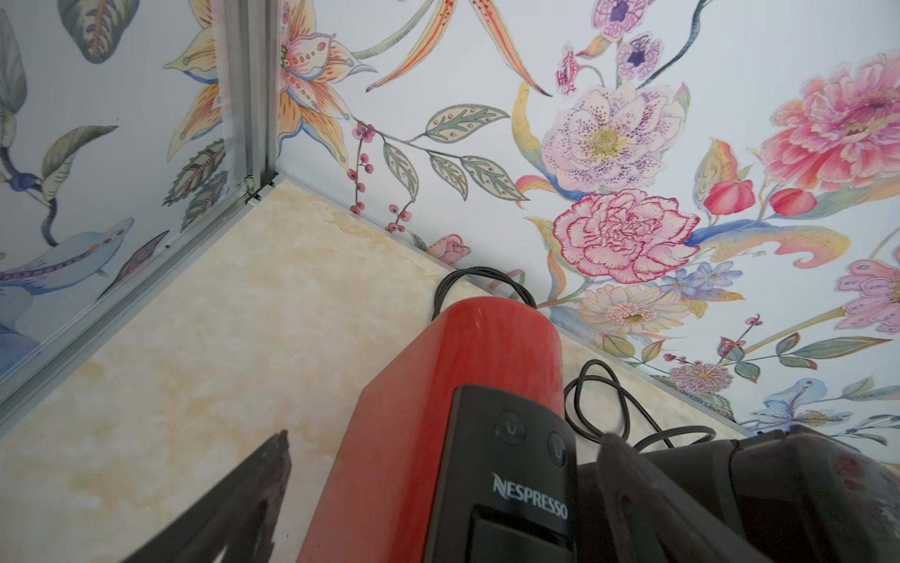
Input: Sideways, where's the red machine located at <489, 343> compared to the fingertips?
Output: Approximately 2.1 cm right.
Input: How far does the hand need to go straight ahead to be even with the red machine located at <489, 343>?
Output: The red machine located at <489, 343> is 6.2 cm ahead.
